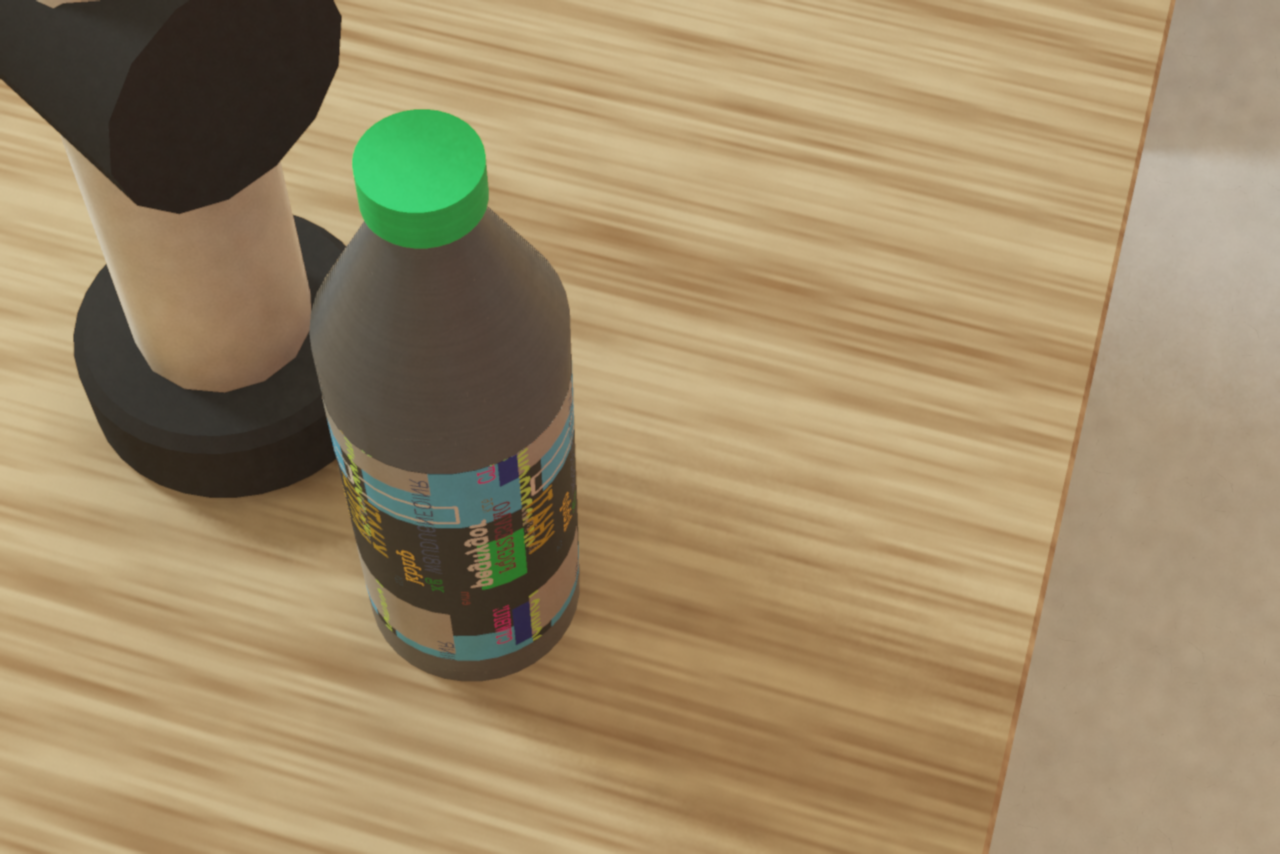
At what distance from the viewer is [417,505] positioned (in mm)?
516

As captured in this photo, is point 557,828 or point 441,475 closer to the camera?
point 441,475

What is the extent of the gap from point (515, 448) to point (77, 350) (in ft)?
0.642

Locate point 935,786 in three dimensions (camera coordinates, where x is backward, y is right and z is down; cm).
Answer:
(-58.9, 8.7, 10.6)

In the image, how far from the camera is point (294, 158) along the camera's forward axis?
713mm

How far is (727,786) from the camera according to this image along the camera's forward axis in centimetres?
58.8

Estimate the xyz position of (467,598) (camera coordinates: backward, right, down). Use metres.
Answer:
(-0.559, -0.048, 0.048)

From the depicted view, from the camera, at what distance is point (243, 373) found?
614 millimetres

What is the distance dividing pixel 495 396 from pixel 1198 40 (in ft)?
4.849

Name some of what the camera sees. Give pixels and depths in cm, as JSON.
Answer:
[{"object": "bottle", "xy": [450, 407], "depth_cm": 48.0}]

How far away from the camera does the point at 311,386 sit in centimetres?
62.0

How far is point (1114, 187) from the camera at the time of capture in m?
0.709

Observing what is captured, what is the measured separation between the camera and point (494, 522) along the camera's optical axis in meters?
0.527

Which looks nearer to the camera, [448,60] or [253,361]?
[253,361]

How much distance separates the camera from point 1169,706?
4.809 feet

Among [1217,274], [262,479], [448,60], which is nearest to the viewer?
[262,479]

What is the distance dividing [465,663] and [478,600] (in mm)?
41

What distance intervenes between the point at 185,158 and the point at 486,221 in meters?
0.089
